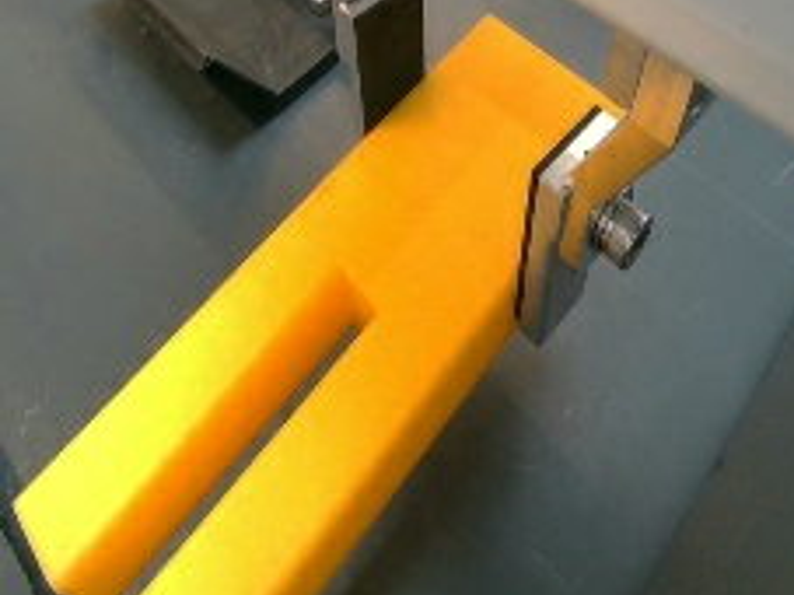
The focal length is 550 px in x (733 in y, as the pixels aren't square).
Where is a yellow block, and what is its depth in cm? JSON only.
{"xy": [414, 243], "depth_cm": 13.9}
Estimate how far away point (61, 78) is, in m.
0.258
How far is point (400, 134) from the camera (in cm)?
15.3
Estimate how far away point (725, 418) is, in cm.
18.4
